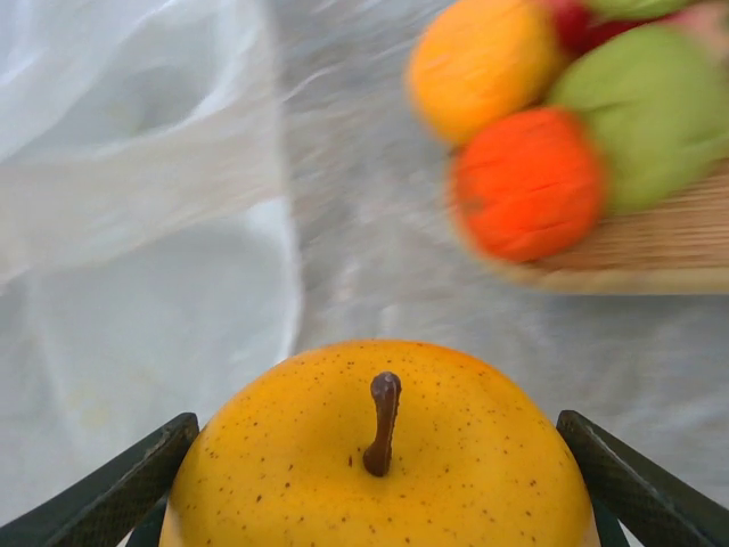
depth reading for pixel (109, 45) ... 514 millimetres
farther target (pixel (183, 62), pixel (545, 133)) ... pixel (183, 62)
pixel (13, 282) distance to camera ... 387 millimetres
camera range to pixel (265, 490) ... 64 millimetres
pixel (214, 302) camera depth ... 290 millimetres
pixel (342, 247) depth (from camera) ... 271 millimetres
